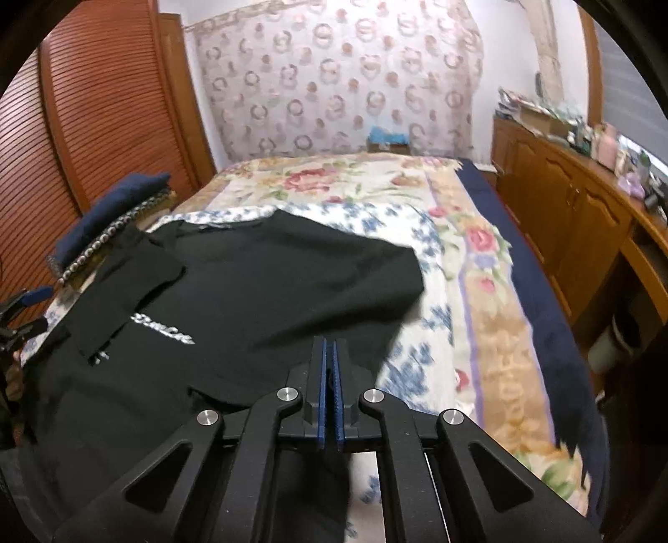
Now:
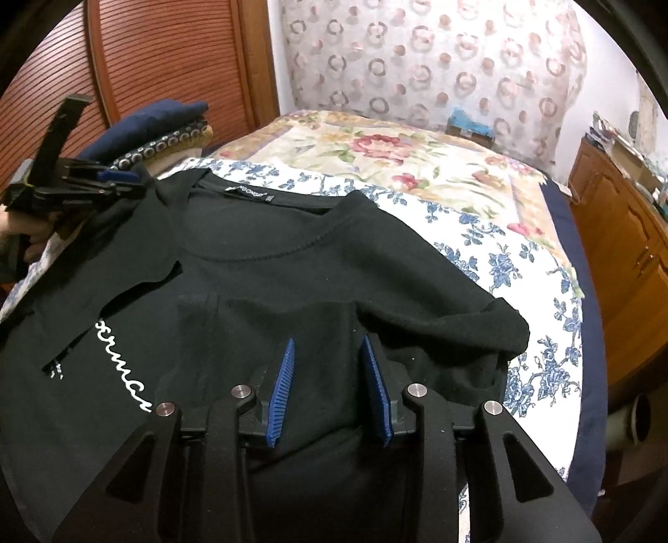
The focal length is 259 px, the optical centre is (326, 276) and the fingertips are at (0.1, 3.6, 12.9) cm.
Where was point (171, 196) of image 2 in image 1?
[162, 240]
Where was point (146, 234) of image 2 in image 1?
[154, 261]
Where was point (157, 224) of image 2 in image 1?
[160, 255]
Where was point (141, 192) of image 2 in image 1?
[136, 242]
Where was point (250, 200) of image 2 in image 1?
[218, 230]
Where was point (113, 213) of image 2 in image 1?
[119, 259]
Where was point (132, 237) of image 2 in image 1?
[142, 264]
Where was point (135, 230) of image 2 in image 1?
[143, 261]
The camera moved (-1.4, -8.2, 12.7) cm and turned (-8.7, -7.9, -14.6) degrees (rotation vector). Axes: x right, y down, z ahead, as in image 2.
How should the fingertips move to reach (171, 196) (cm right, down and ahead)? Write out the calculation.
Same point in image 1: (162, 240)
Lens distortion: too large to triangulate
Estimated depth ≈ 22.3 cm
Right of the camera ≈ -16.1 cm
Down from the camera ≈ -8.3 cm
From the fingertips = (right, down, depth) − fingertips = (-16.1, -8.3, 22.3) − (0.1, 3.6, 12.9) = (-16.2, -11.9, 9.4) cm
If I closed now, would that point be between the fingertips? no
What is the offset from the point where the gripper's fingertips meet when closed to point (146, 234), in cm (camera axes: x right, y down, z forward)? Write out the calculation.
Same point in image 1: (154, 261)
Lens distortion: too large to triangulate
Estimated depth ≈ 18.9 cm
Right of the camera ≈ -16.3 cm
Down from the camera ≈ -3.8 cm
From the fingertips = (right, down, depth) − fingertips = (-16.3, -3.8, 18.9) − (0.1, 3.6, 12.9) = (-16.4, -7.4, 6.0) cm
If I closed now, would that point be between the fingertips? no
